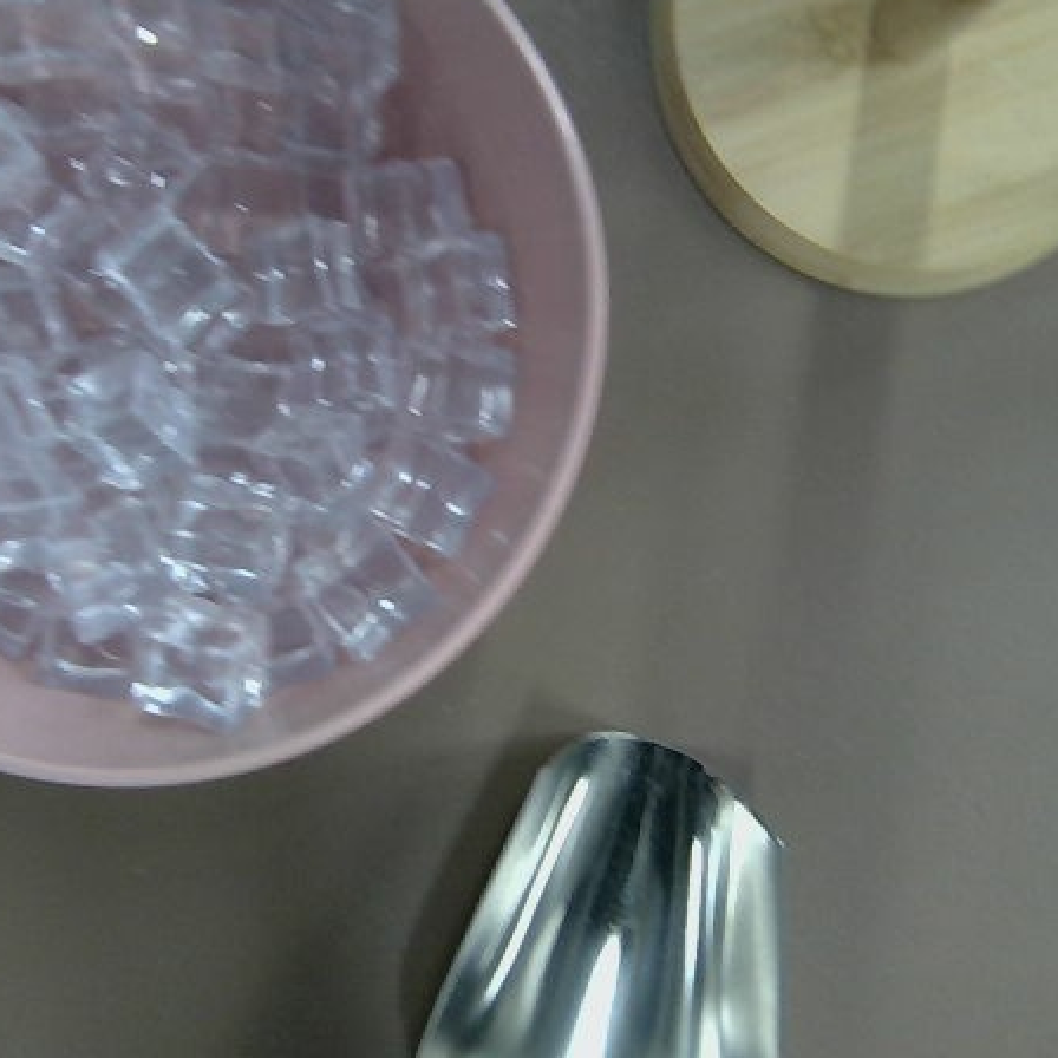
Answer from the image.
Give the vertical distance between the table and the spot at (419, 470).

37 mm

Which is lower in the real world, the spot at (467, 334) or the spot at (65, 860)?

the spot at (65, 860)

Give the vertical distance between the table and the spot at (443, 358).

35 mm

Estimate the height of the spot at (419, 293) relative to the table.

33 mm

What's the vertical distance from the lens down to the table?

319 mm

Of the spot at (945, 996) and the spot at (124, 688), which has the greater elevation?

the spot at (124, 688)

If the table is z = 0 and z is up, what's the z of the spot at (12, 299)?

26 mm

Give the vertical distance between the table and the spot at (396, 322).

30 mm

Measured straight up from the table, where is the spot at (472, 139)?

43 mm

